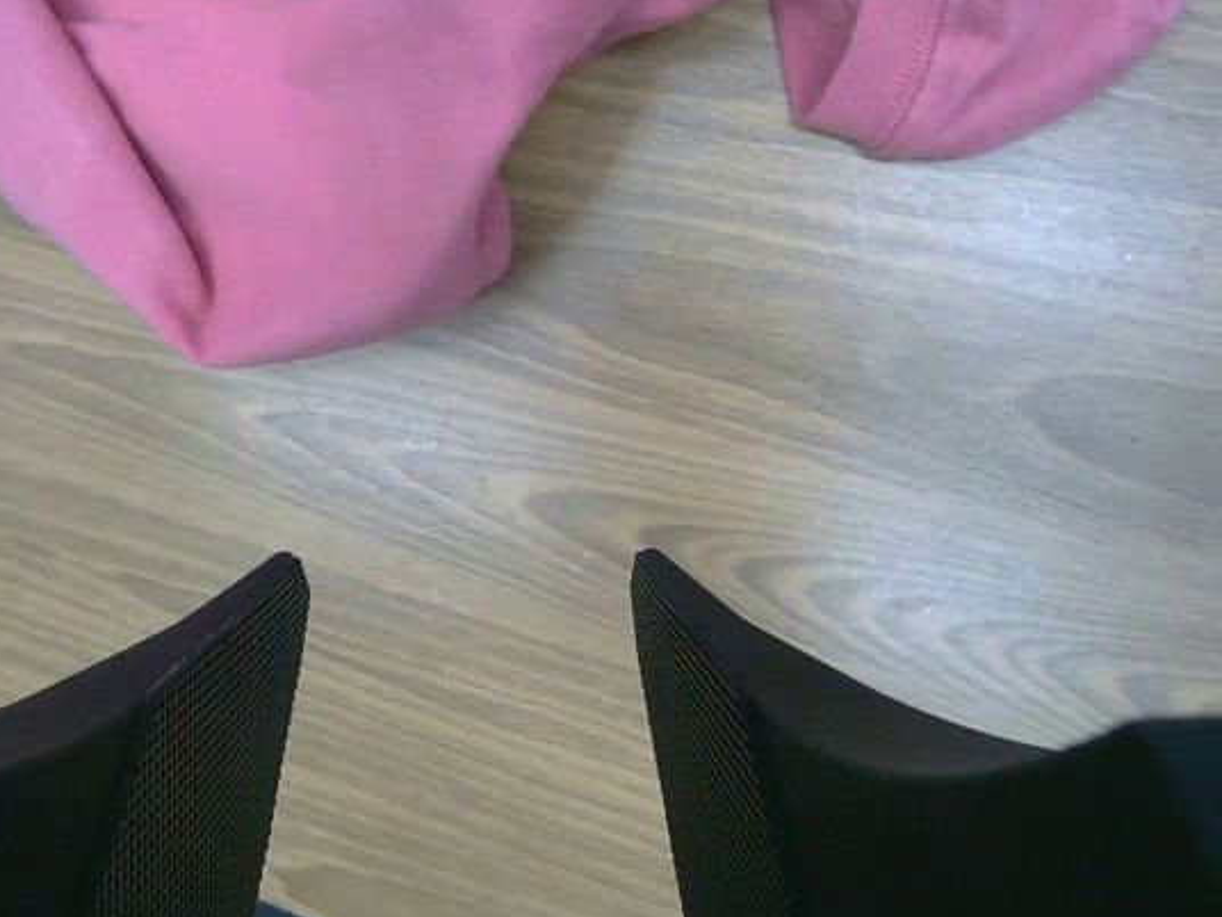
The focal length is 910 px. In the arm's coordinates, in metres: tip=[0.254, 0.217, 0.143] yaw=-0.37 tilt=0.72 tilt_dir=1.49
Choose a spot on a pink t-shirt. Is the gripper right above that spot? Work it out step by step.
Pink t-shirt: pixel (288, 133)
Going straight down, the gripper lands at: (584, 444)
Gap right in the image ≈ -0.077 m
Gap up in the image ≈ 0.088 m
Image right, in the arm's axes = (cos(yaw), sin(yaw)) = (cos(-0.37), sin(-0.37)) = (0.932, -0.362)
Image up, in the arm's axes = (-sin(yaw), cos(yaw)) = (0.362, 0.932)
Move = gap right * image right + gap up * image up = -0.077 * (0.932, -0.362) + 0.088 * (0.362, 0.932) = (-0.040, 0.110) m
Target = tip + move = (0.254, 0.217) + (-0.040, 0.110) = (0.214, 0.327) m
Distance to move = sqrt((-0.040)^2 + 0.110^2) = 0.117 m
Lined up (within 0.02 m)? 0.117 >= 0.02, so no
